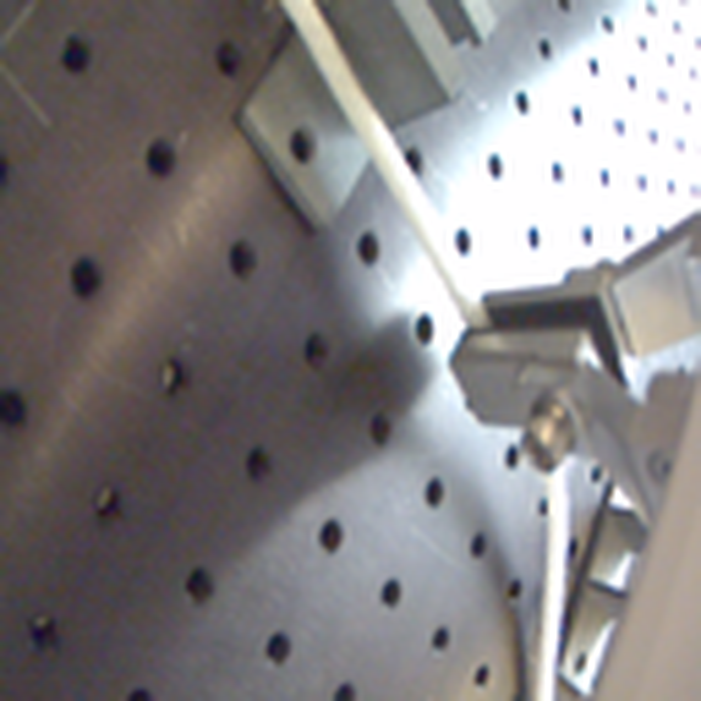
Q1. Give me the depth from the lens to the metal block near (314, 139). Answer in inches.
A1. 5.0in

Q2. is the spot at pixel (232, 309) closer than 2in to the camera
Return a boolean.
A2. False

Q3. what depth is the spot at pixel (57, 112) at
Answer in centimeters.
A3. 9.7cm

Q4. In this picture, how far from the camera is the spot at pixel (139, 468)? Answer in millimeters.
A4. 110mm

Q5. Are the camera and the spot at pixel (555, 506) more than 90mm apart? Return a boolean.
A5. True

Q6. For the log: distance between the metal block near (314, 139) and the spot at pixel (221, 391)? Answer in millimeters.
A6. 47mm

